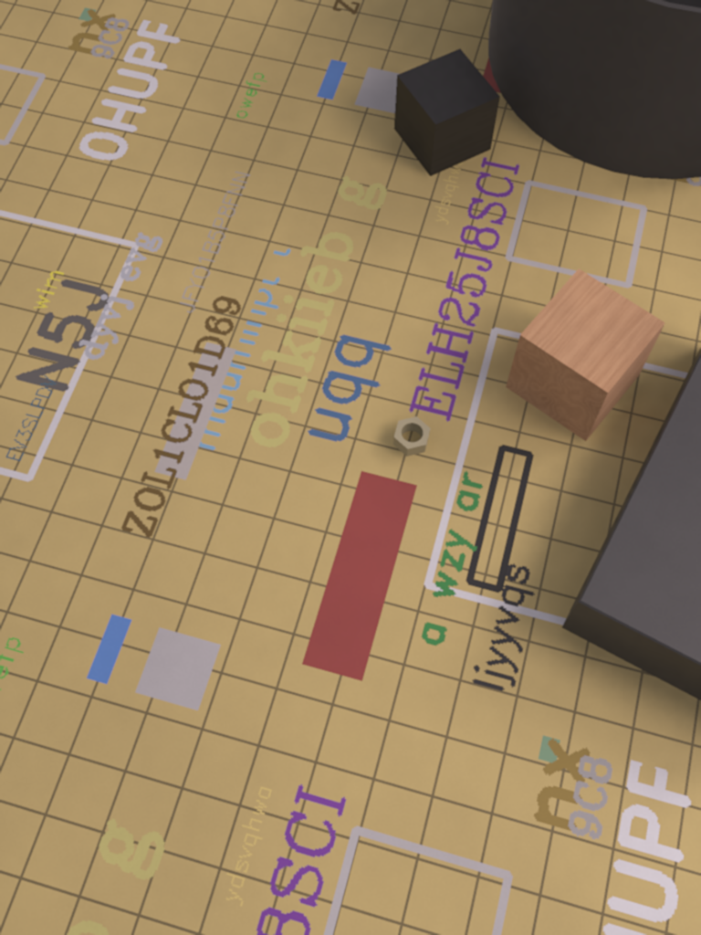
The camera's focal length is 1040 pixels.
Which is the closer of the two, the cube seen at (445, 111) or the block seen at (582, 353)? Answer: block
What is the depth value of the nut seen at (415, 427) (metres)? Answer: 0.514
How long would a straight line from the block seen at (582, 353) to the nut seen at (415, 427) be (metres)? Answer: 0.088
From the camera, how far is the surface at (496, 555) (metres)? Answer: 0.490
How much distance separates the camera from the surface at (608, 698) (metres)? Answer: 0.461
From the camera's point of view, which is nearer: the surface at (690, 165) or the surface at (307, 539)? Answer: surface at (307, 539)
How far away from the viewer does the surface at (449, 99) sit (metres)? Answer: 0.558
